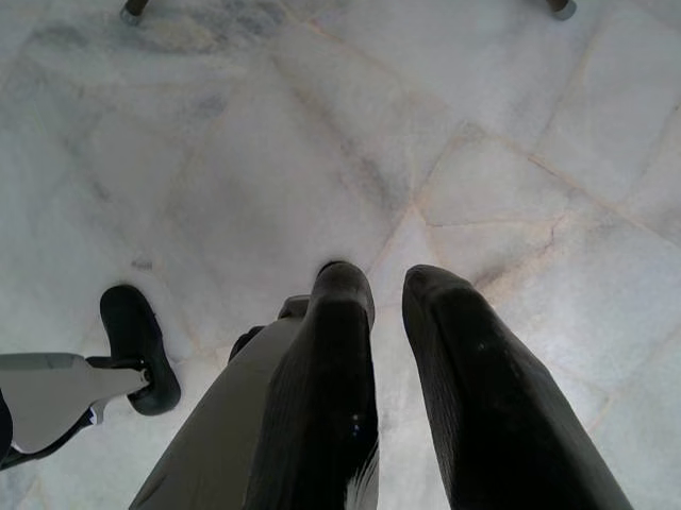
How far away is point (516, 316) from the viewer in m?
0.62

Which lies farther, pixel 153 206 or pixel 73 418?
pixel 153 206

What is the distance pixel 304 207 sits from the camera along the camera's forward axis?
2.062 feet

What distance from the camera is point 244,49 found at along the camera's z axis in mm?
633

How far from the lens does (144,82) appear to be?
64.0 cm

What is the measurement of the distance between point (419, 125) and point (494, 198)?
0.15 metres

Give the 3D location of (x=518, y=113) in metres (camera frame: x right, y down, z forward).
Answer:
(0.259, -0.199, 0.618)

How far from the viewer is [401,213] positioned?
0.62m

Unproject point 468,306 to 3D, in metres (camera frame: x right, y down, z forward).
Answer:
(0.022, 0.009, 0.072)

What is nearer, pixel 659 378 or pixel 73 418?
pixel 73 418

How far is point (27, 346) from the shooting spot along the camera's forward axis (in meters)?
0.65

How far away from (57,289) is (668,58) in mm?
955

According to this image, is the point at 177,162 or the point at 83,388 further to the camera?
the point at 177,162

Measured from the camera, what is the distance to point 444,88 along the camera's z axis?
2.038ft

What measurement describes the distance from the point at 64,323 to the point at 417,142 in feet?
1.95

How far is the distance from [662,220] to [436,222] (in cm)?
32.4

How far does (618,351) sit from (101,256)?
773mm

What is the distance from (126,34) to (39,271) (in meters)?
0.38

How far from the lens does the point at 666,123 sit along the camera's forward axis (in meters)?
0.61

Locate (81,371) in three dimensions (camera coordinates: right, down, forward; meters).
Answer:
(-0.268, 0.126, 0.443)

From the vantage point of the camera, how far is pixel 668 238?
61.1 centimetres
